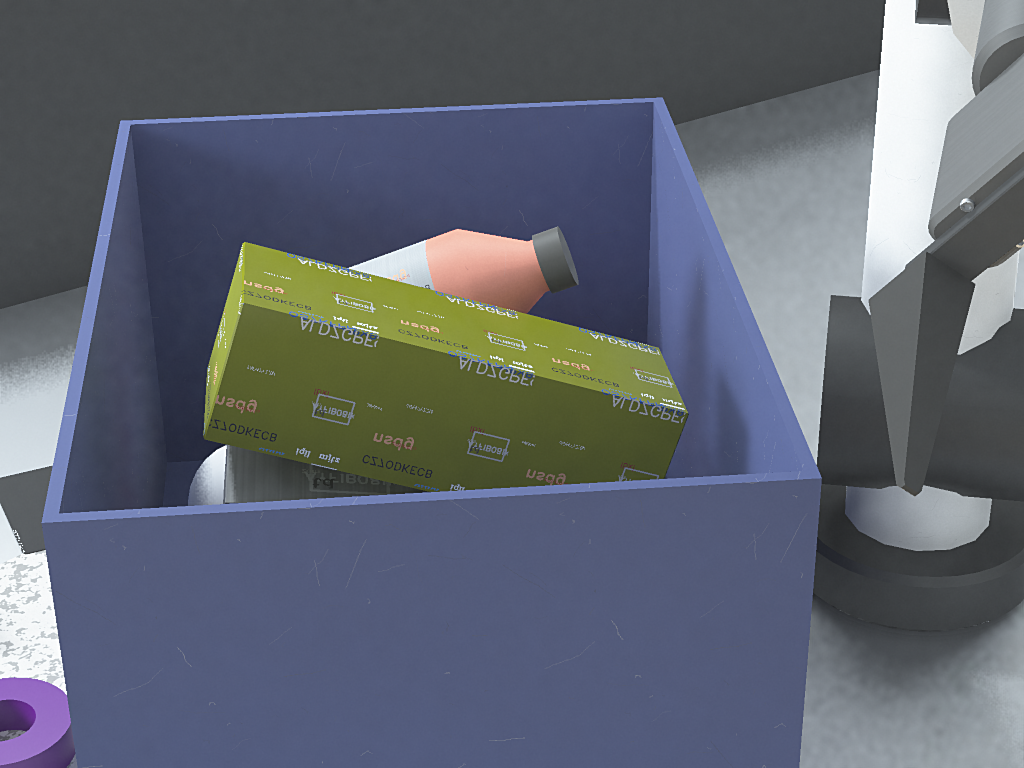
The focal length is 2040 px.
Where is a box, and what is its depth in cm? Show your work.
Location: (429, 384)
Edges: (216, 338), (672, 454)
Apparent size = √((672 − 216)² + (454 − 338)²) = 471 px
True size ≈ 20.8 cm
Distance = focal length × true size ÷ apparent size = 2040 × 20.8 ÷ 471 = 90.1 cm
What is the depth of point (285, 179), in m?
1.140
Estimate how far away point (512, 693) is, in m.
0.835
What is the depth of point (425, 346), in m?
0.874
